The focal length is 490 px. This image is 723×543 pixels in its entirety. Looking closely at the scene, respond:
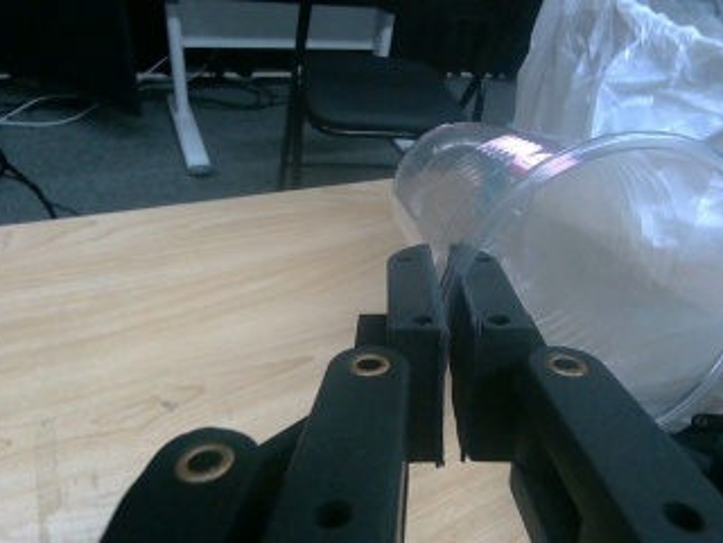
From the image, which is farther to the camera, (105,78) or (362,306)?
(105,78)

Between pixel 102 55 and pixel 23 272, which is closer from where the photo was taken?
pixel 23 272

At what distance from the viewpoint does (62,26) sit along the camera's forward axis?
143.4 cm

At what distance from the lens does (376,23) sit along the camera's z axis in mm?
1854

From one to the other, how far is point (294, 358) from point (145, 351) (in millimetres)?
95

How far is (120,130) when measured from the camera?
5.553 feet

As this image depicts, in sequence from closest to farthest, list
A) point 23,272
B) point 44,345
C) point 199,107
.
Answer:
point 44,345 → point 23,272 → point 199,107

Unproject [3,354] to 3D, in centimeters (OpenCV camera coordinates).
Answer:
(-21.8, 5.0, 31.2)

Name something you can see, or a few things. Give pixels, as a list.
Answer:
- cup [604,272]

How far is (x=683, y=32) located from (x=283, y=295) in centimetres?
29.5

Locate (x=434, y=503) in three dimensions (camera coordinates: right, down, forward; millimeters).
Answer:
(42, 132, 277)

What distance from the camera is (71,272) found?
0.37 m

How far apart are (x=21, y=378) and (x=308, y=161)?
136.8 cm

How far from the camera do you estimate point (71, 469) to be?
0.27 metres

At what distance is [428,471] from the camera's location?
0.950 feet

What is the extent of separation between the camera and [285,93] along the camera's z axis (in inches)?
81.35

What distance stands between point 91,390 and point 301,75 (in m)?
0.90

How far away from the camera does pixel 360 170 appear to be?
1.62 meters
